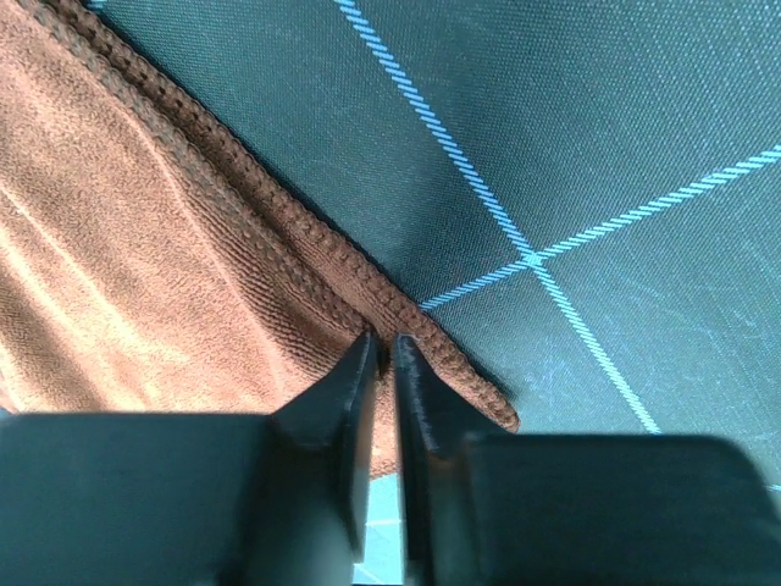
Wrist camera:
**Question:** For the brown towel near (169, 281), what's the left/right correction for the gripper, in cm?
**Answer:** left: 7.1 centimetres

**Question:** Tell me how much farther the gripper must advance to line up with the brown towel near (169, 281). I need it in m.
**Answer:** 0.020 metres

